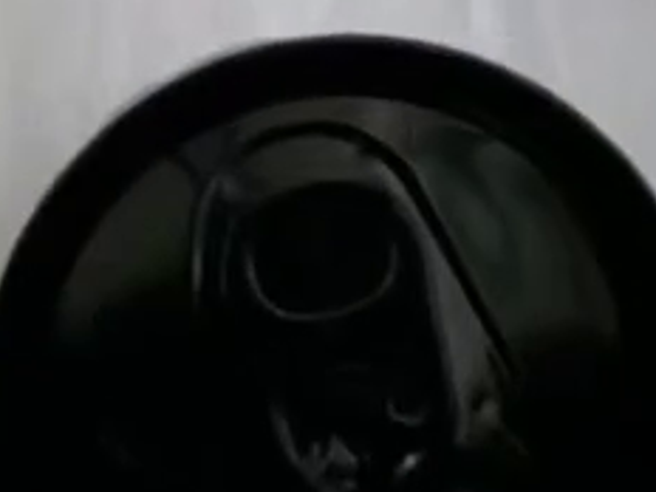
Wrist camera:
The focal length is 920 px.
Which lies at a shorter distance from the camera: the surface at (55, 165) or the surface at (97, 315)? Use a full sentence.
The nearer to the camera, of the surface at (55, 165) and the surface at (97, 315), is the surface at (97, 315).
From where the camera is, is the surface at (583, 12) the more distant one compared to the surface at (436, 128)? (Y/N)
Y
The black-topped can at (340, 354) is how far from the camera? No need to be exact. Use a full sentence.
Looking through the camera, the black-topped can at (340, 354) is about 8 centimeters away.
How far are the surface at (499, 306) and the surface at (501, 9) from each other? No need to be exact. Use a full sentence.
Measured point to point, the surface at (499, 306) and the surface at (501, 9) are 17 centimeters apart.
is the surface at (499, 306) nearer to camera compared to the surface at (501, 9)
(Y/N)
Y
How much distance lies between the black-topped can at (340, 354) and the surface at (292, 145), point to point? No need to be exact. Use a full sentence.
The black-topped can at (340, 354) and the surface at (292, 145) are 2 centimeters apart.
If I'm looking through this camera, how far away is the surface at (292, 145)? No need to be exact. Use a full sentence.
The estimated depth of the surface at (292, 145) from the camera is 8 centimeters.
If I drew a straight line from the surface at (436, 128) to the surface at (55, 165), how long would it be? No need to be exact. Use a full sentence.
The estimated distance from the surface at (55, 165) to the surface at (436, 128) is 16 centimeters.
